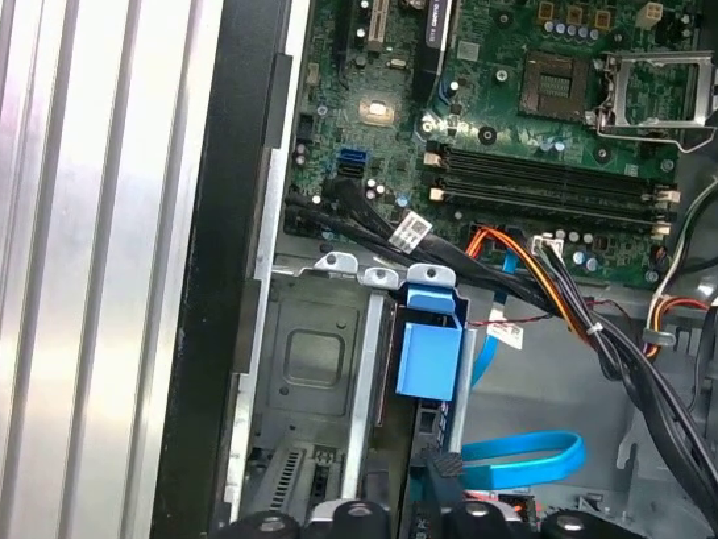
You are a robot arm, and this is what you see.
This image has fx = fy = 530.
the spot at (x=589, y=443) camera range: 0.35 metres
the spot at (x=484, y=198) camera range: 0.30 metres
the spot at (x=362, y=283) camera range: 0.19 metres
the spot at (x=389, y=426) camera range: 0.19 metres
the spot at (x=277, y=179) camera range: 0.18 metres
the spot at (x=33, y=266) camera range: 0.35 metres
